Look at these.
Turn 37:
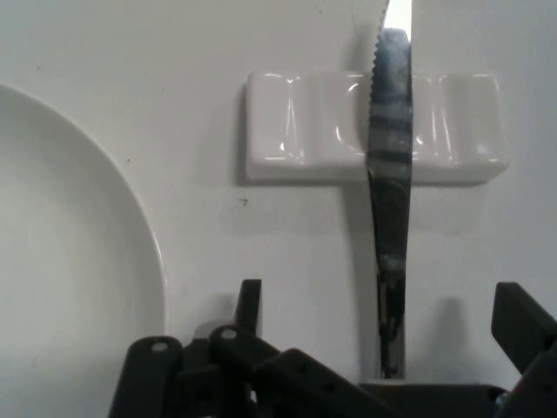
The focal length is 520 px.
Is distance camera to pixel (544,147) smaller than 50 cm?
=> yes
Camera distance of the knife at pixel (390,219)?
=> 20.5 cm
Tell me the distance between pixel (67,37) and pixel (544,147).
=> 21.0 cm
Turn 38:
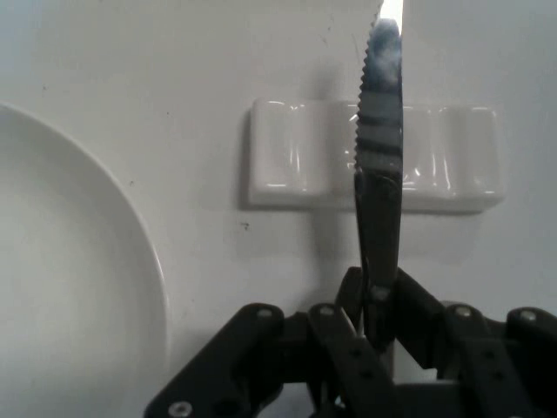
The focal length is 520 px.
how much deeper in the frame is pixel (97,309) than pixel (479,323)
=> 8.0 cm
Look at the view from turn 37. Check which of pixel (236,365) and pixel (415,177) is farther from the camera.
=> pixel (415,177)
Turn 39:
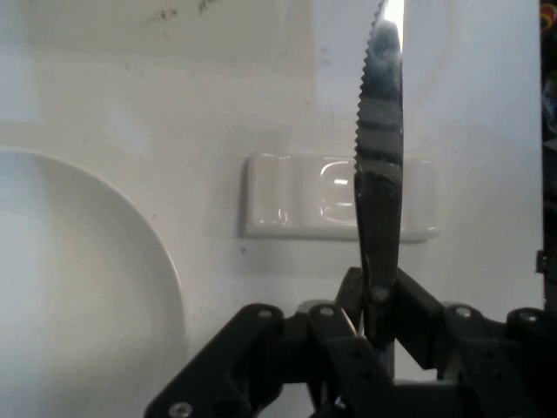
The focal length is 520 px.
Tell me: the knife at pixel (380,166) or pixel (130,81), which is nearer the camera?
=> the knife at pixel (380,166)
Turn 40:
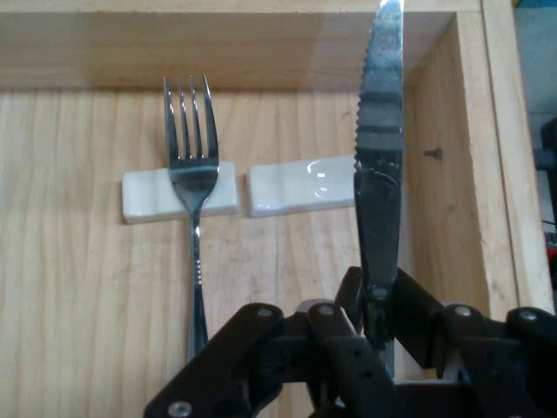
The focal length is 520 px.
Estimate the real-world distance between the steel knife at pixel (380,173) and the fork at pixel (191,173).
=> 19.6 cm
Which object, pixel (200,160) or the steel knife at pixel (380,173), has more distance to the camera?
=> pixel (200,160)
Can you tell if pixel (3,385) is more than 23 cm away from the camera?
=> yes
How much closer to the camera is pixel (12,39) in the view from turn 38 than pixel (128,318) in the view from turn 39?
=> 4.2 cm
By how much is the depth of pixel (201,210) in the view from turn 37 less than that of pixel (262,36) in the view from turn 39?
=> 8.3 cm
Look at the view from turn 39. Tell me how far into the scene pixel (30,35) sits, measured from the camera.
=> 28.9 cm
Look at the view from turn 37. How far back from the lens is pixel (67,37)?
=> 22.7 cm
